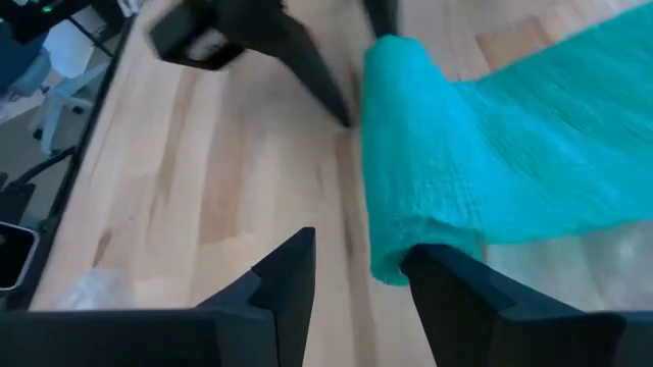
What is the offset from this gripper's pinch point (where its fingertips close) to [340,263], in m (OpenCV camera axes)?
(-0.007, 0.018, 0.042)

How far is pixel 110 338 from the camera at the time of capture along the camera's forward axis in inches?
1.41

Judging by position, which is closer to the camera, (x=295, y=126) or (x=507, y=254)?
(x=507, y=254)

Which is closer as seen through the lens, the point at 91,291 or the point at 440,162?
the point at 440,162

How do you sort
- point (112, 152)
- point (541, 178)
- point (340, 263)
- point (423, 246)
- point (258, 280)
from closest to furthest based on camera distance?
point (258, 280), point (423, 246), point (541, 178), point (340, 263), point (112, 152)

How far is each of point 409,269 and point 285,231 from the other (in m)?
0.09

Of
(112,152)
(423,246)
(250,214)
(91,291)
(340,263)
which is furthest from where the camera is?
(112,152)

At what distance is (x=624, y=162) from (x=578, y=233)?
3.1cm

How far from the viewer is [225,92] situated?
0.25m

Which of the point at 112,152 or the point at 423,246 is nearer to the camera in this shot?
the point at 423,246

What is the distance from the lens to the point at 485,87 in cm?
15.3

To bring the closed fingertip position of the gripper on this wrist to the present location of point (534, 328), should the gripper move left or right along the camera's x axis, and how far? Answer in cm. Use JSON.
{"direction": "right", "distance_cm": 2.0}

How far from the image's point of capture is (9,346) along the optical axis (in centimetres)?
3.6

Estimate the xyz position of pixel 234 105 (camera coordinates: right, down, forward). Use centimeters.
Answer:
(-7.1, -5.7, 23.8)

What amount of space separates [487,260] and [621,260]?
0.04 m

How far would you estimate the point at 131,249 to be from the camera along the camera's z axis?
211mm

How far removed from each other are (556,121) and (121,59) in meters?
0.41

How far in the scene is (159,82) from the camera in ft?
0.98

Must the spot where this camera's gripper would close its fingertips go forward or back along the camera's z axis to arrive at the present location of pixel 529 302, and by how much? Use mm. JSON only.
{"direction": "back", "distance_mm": 49}

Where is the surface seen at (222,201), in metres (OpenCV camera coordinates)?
(-0.066, 0.011, 0.199)

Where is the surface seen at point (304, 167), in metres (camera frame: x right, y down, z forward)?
(-0.016, -0.009, 0.185)

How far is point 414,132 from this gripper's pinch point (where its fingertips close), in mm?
39

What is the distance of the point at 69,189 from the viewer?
276mm

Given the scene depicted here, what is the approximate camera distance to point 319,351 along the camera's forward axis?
136mm

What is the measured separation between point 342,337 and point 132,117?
10.54 inches

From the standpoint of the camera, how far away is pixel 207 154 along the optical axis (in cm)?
22.5

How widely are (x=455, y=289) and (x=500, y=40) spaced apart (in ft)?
0.50
